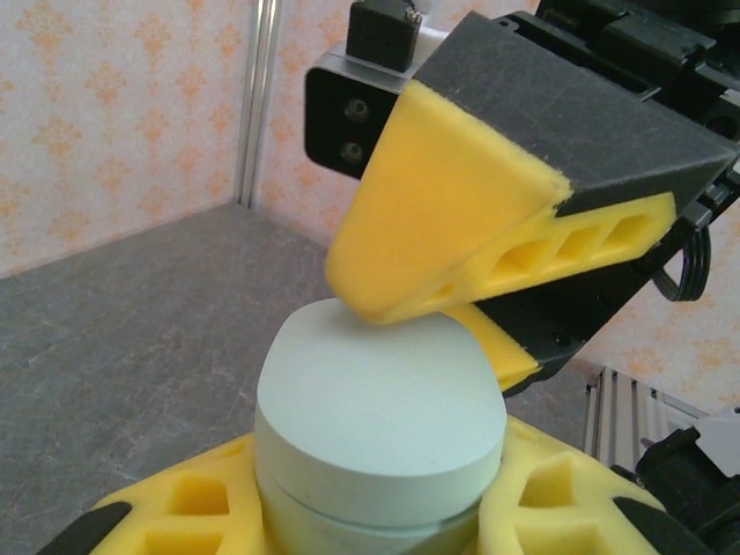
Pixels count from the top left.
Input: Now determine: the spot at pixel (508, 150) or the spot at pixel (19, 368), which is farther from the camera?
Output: The spot at pixel (19, 368)
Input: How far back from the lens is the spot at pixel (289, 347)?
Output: 7.5 centimeters
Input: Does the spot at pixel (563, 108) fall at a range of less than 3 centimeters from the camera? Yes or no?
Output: No
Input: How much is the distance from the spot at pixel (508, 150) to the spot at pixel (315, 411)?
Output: 4.7 centimeters
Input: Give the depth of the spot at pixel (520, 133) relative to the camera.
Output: 7.0 centimeters
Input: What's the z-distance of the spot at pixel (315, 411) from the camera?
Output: 6.3 centimeters
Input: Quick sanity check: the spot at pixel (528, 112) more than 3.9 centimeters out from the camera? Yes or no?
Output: Yes
